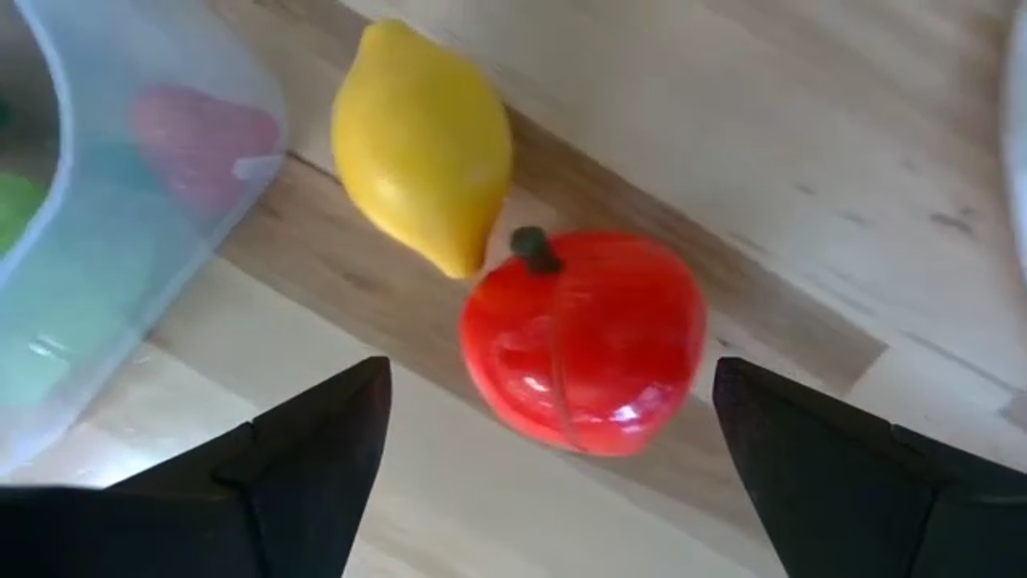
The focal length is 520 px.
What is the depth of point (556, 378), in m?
0.114
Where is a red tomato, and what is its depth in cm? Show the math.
Location: (581, 341)
Opposite edges: (459, 316), (699, 360)
Apparent size = √((699 - 459)² + (360 - 316)²) = 244 px
Physical size ≈ 5.8 cm
Distance = focal length × physical size / apparent size = 520 × 5.8 / 244 = 12.4 cm
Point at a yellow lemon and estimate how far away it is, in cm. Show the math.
Location: (424, 145)
Opposite edges: (336, 97), (506, 196)
Apparent size = √((506 - 336)² + (196 - 97)²) = 197 px
Physical size ≈ 4.5 cm
Distance = focal length × physical size / apparent size = 520 × 4.5 / 197 = 11.9 cm
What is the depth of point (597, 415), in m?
0.115
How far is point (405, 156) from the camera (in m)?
0.114
